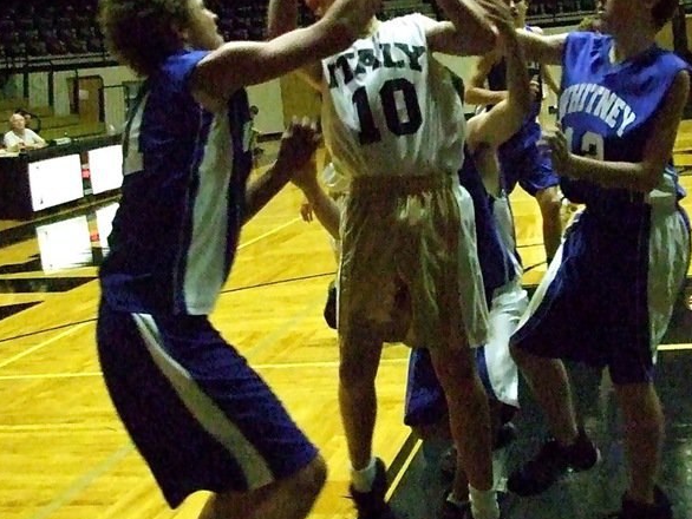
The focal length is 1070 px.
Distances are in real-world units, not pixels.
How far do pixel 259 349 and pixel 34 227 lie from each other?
7139 mm

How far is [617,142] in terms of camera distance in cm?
273

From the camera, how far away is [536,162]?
16.6 feet

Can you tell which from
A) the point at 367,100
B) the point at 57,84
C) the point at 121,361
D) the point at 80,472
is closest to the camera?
the point at 121,361

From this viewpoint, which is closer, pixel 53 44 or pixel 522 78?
pixel 522 78

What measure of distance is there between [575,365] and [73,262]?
577 cm

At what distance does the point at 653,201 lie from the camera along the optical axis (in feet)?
9.22

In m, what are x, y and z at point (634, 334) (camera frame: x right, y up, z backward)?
(0.75, -0.20, -2.75)

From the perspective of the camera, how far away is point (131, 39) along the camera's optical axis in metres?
2.29

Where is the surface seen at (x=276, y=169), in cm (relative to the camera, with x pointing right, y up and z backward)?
(-16, 21, -252)

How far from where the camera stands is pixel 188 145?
2.24 m

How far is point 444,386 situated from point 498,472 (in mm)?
908

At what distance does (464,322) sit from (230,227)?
795 millimetres

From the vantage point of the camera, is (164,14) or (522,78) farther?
(522,78)

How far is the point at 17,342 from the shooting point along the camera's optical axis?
6.66 metres

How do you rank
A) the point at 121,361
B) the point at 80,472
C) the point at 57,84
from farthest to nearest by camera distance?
the point at 57,84 > the point at 80,472 > the point at 121,361

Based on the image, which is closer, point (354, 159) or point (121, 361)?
point (121, 361)

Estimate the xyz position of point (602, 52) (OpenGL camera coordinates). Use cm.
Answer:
(71, 58, -291)

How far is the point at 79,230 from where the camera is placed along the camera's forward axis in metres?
11.7

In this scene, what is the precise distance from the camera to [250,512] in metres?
2.37

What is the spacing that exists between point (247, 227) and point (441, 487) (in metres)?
7.42

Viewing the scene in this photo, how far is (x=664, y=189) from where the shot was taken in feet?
9.31

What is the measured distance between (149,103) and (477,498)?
1423mm
